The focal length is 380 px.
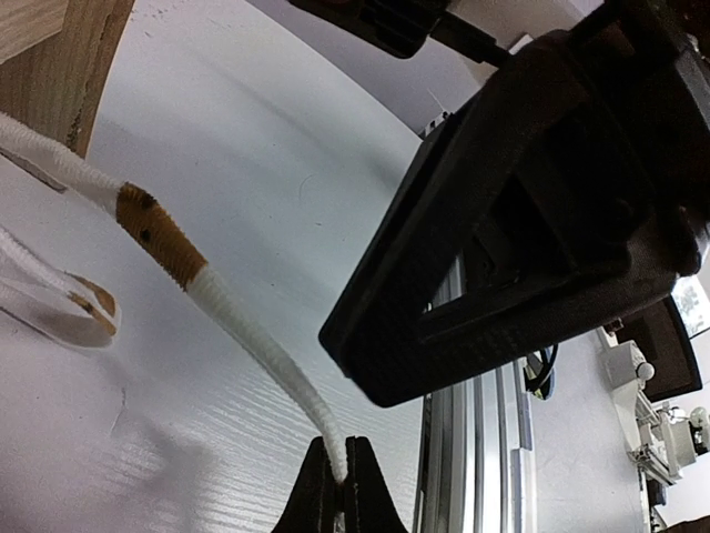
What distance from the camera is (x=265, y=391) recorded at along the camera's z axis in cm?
15.1

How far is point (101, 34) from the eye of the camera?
0.081 m

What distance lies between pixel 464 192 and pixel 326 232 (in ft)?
0.540

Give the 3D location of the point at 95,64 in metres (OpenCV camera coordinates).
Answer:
(-0.077, -0.061, 0.088)

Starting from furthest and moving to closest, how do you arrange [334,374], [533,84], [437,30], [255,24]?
[255,24] → [334,374] → [437,30] → [533,84]

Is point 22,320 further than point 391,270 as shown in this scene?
Yes

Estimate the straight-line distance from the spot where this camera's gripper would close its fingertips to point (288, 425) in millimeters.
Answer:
64

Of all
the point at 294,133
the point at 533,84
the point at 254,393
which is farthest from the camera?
the point at 294,133

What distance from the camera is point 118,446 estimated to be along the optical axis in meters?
0.102

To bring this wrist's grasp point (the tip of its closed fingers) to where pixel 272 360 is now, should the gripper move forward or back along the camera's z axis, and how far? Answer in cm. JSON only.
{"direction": "back", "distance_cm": 2.2}

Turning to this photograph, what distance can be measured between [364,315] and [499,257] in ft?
0.165

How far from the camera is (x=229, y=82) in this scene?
0.240 metres

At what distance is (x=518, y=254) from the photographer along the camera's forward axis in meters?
0.095

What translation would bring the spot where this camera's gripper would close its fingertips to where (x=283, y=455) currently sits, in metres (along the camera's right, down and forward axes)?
(-0.025, 0.028, 0.048)

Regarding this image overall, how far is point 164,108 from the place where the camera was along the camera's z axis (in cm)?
19.0

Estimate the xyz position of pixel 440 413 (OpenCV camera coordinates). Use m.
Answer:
(0.058, 0.093, 0.211)

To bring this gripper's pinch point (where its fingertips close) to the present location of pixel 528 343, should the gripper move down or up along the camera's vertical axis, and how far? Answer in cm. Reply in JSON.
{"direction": "up", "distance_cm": 3.5}

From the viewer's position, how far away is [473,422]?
210mm

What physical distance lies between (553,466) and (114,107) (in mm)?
401

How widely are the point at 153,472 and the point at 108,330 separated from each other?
0.054 m

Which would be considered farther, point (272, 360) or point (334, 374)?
point (334, 374)

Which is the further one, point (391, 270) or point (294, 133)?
point (294, 133)

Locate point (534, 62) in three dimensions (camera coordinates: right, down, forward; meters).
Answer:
(0.038, -0.040, 0.062)

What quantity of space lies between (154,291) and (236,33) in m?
0.254

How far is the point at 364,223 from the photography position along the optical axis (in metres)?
0.259

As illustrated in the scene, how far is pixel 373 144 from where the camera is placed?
13.03 inches
